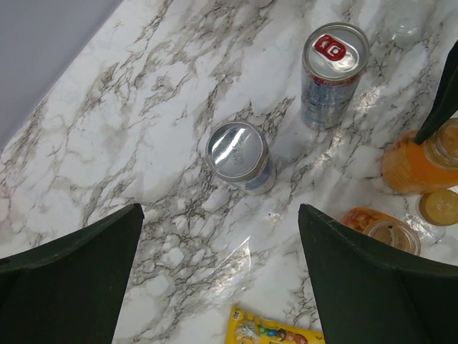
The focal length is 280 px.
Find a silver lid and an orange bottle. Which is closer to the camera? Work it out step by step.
Silver lid: at (237, 150), depth ~ 22.6 cm
Orange bottle: at (413, 168), depth ~ 24.9 cm
Depths: 22.6 < 24.9
Closer: silver lid
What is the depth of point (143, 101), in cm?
41.4
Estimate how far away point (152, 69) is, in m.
0.419
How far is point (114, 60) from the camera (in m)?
0.438
